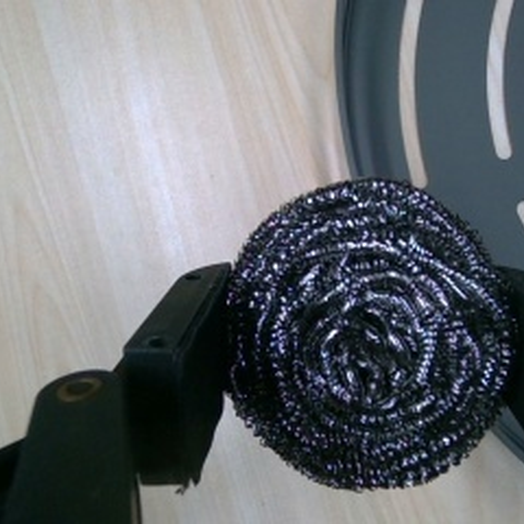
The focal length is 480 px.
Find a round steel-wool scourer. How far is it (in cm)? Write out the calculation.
Location: (374, 326)
Opposite edges: (367, 180), (375, 485)
Size in the image = √((375 - 367)² + (485 - 180)²) = 305 px
Real size ≈ 5.3 cm
Depth = focal length · real size / size in the image = 480 · 5.3 / 305 = 8.3 cm
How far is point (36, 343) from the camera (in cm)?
23.8
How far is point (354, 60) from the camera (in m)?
0.221
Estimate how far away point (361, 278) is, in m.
0.079
